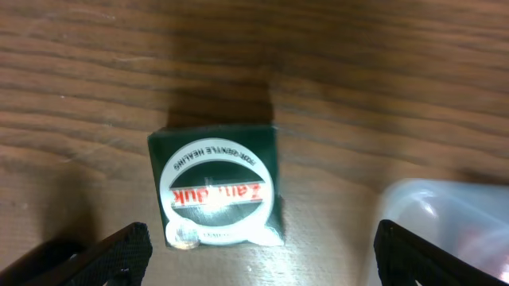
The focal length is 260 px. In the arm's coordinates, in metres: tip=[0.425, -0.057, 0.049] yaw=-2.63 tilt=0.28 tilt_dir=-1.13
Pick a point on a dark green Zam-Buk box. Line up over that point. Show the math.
Dark green Zam-Buk box: pixel (215, 162)
Spot straight below the gripper: (253, 200)
Gap right in the picture ~ -0.018 m
Gap up in the picture ~ 0.019 m
Picture right, in the arm's axes = (cos(yaw), sin(yaw)) = (cos(-2.63), sin(-2.63)) = (-0.872, -0.490)
Picture up, in the arm's axes = (-sin(yaw), cos(yaw)) = (0.490, -0.872)
Move = gap right * picture right + gap up * picture up = -0.018 * (-0.872, -0.490) + 0.019 * (0.490, -0.872) = (0.025, -0.008) m
Goal = tip + move = (0.425, -0.057) + (0.025, -0.008) = (0.450, -0.065) m
Length of the move = sqrt(0.025**2 + (-0.008)**2) = 0.026 m
Lined up to begin with (within 0.02 m)? 0.026 >= 0.02, so no
